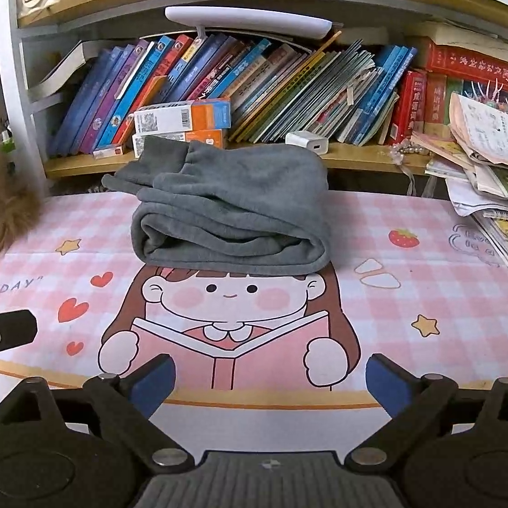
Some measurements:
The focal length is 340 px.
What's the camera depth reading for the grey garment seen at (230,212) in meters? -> 0.294 m.
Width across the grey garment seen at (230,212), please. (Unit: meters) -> 0.173 m.
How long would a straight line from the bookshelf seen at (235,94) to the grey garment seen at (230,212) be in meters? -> 0.296 m.
